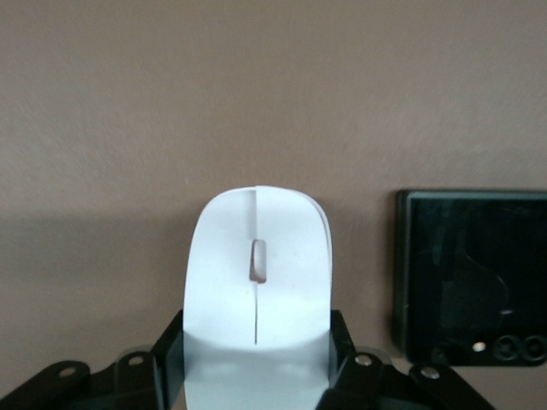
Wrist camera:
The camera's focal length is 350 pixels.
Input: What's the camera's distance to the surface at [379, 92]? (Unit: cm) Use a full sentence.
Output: The distance between the camera and the surface at [379, 92] comes out to 16.7 cm.
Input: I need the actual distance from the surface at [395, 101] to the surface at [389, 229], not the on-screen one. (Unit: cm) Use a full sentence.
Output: distance from the surface at [395, 101] to the surface at [389, 229] is roughly 6.2 cm
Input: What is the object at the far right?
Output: It is a black, glossy, boxy object with rounded corners.
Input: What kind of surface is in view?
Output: A plain brownish-beige surface
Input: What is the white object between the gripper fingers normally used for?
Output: Controlling a computer's pointer
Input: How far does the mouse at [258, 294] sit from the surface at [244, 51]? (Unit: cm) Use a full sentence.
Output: The vector from the surface at [244, 51] to the mouse at [258, 294] has a length of 11.2 cm.
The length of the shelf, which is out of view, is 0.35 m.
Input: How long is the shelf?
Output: 0.35 m
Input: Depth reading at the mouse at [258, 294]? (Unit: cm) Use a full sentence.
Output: The estimated depth of the mouse at [258, 294] from the camera is 12.8 cm.
